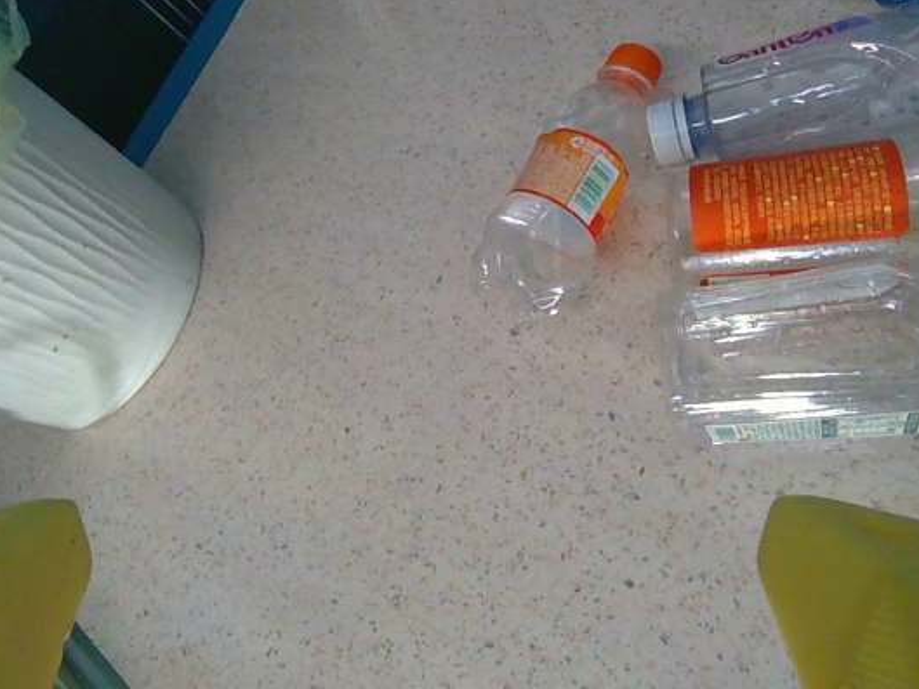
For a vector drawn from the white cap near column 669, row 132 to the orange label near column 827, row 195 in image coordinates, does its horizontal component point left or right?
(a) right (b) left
(a) right
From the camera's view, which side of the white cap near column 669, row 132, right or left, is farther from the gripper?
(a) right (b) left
(a) right
